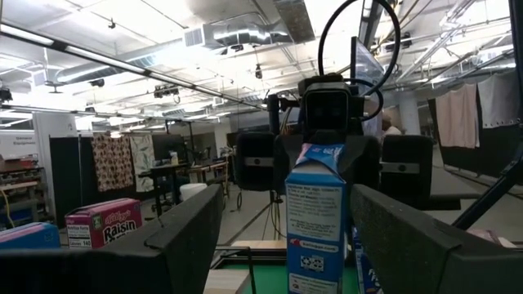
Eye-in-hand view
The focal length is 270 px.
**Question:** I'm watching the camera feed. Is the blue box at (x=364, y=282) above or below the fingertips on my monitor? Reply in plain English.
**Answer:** The blue box at (x=364, y=282) appears below the fingertips in the photo.

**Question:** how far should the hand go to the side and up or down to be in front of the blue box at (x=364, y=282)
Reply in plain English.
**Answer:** You point straight at the blue box at (x=364, y=282) after moving 15.4 cm to the right and 29.9 cm down.

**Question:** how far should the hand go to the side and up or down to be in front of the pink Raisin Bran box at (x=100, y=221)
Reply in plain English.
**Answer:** You point straight at the pink Raisin Bran box at (x=100, y=221) after moving 19.8 cm to the left and 12.6 cm down.

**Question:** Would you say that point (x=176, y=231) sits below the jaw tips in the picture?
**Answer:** Yes.

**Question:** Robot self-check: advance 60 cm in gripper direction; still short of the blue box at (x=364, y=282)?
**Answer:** no

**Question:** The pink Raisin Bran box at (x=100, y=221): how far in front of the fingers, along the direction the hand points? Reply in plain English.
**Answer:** Along the gripper's pointing direction, the pink Raisin Bran box at (x=100, y=221) lies ahead of the fingertips by 15.8 cm.

